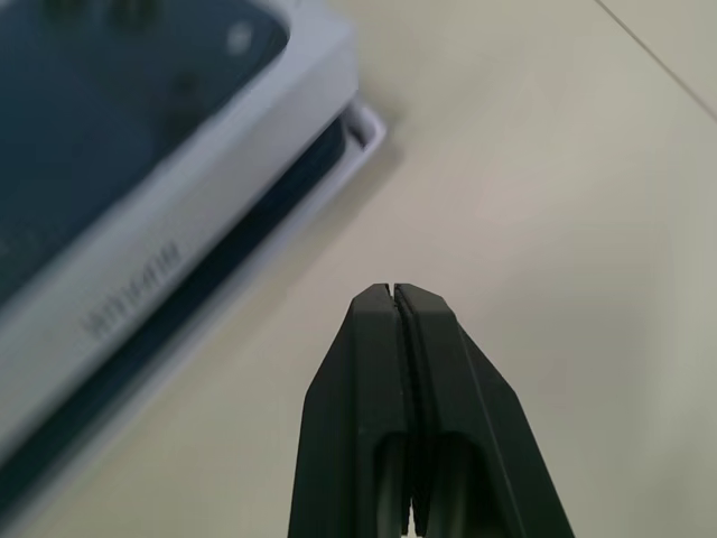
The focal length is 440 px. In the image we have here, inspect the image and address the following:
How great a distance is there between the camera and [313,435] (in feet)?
0.20

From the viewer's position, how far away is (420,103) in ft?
0.60

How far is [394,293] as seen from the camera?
88 millimetres

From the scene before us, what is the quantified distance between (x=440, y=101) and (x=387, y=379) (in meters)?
0.15

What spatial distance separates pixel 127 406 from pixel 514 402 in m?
0.11

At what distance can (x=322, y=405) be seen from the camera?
64 millimetres

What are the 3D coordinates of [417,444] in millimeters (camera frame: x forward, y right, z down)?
(62, 9, 25)

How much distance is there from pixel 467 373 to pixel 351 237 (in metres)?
0.11

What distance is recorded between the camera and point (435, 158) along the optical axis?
7.11 inches

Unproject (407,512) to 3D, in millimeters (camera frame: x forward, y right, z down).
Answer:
(63, 8, 35)

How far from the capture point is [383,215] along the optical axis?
172mm

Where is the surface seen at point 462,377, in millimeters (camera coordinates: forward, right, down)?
(65, 16, 16)

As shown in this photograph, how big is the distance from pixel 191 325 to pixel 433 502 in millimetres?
89

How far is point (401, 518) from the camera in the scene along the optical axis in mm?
61

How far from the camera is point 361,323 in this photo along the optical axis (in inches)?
2.88

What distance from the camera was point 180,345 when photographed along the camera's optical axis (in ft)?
0.42

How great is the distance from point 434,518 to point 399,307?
3.4cm
